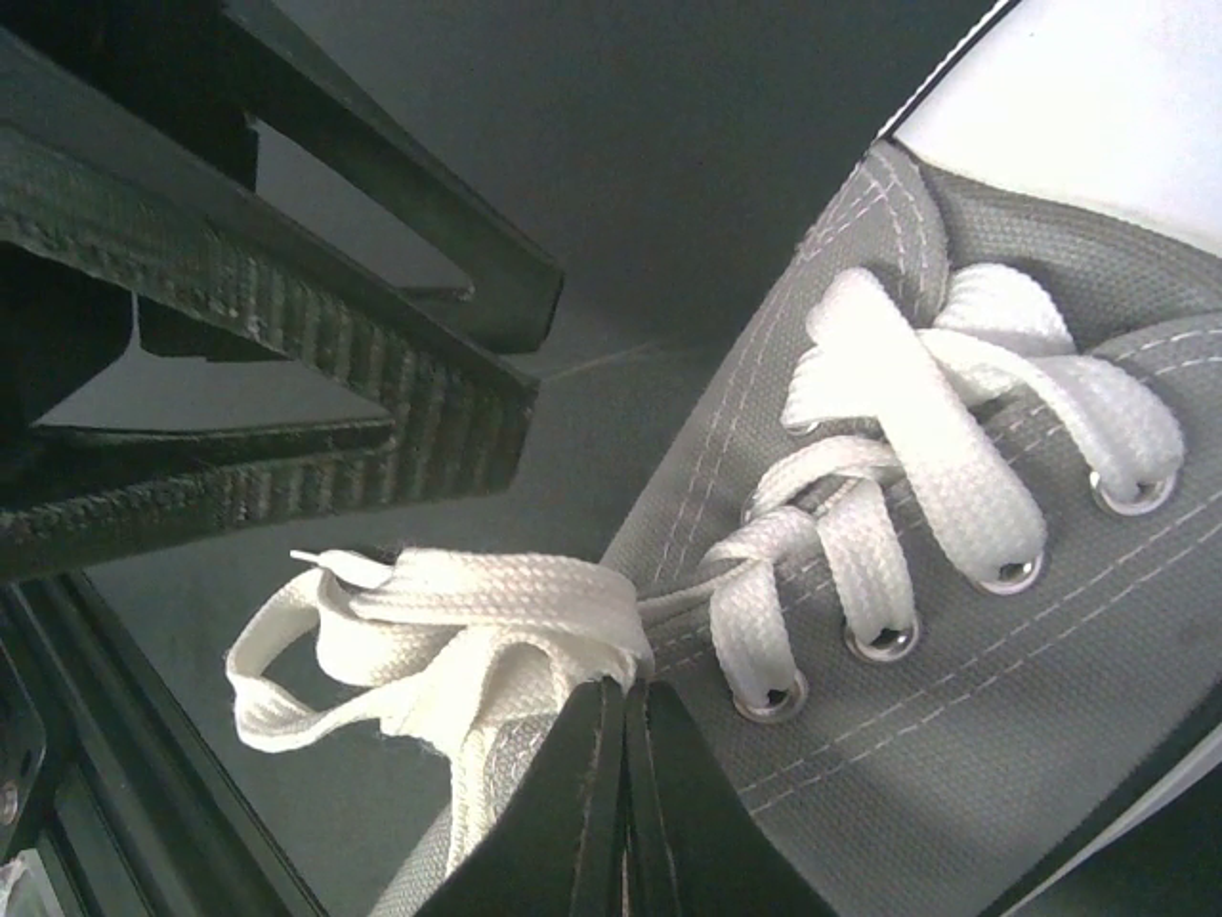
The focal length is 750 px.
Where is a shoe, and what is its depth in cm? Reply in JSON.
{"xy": [913, 564], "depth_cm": 8.9}
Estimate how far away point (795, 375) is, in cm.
10.3
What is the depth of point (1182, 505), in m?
0.085
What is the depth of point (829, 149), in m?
0.160
